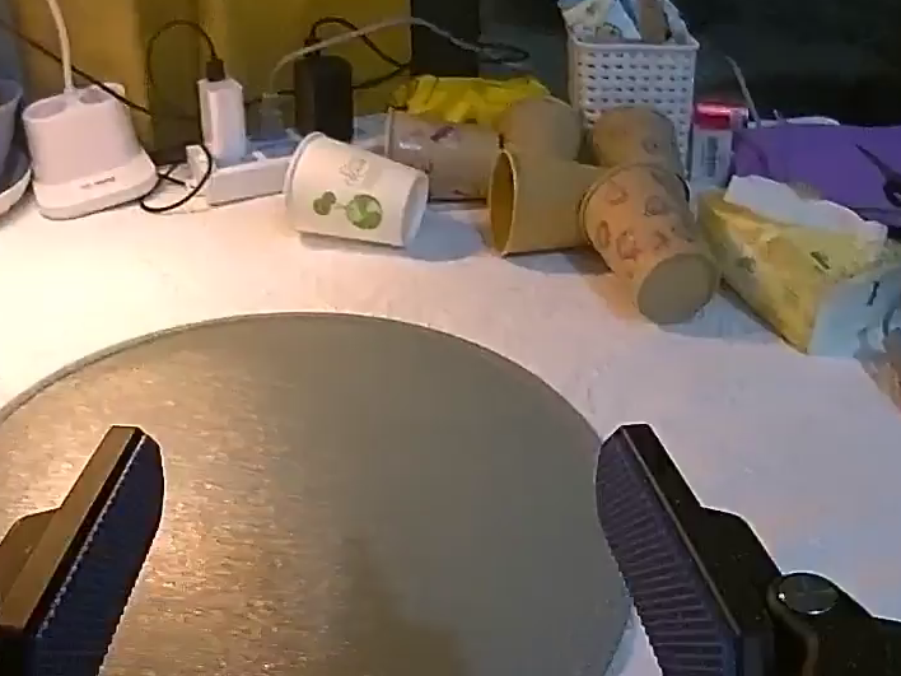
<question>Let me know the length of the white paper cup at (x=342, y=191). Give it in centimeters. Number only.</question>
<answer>9.5</answer>
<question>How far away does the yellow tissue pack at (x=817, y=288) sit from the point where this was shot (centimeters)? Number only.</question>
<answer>38.1</answer>
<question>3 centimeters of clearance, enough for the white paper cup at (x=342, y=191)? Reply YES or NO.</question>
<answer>NO.</answer>
